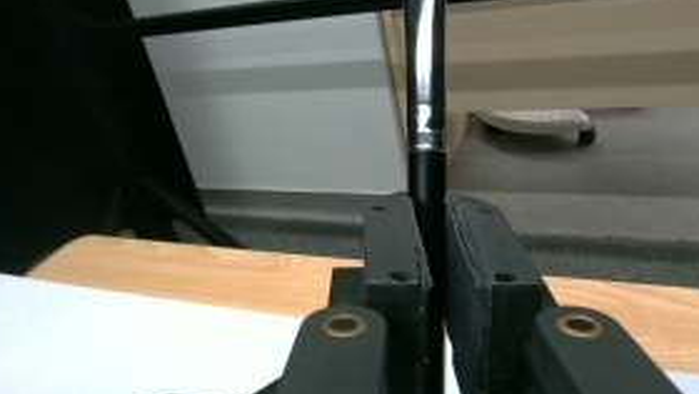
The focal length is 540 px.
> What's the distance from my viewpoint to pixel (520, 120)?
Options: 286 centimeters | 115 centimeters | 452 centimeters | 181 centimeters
181 centimeters
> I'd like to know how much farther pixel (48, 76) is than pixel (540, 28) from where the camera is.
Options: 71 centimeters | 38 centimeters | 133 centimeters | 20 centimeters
20 centimeters
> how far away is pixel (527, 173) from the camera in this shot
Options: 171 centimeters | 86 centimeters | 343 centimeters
171 centimeters
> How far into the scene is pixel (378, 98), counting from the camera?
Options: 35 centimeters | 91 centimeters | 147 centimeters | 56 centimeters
147 centimeters
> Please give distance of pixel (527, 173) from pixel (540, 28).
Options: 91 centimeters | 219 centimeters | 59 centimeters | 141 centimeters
59 centimeters
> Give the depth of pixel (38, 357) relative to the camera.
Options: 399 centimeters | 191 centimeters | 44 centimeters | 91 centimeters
44 centimeters
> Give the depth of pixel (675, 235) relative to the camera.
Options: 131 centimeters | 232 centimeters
131 centimeters
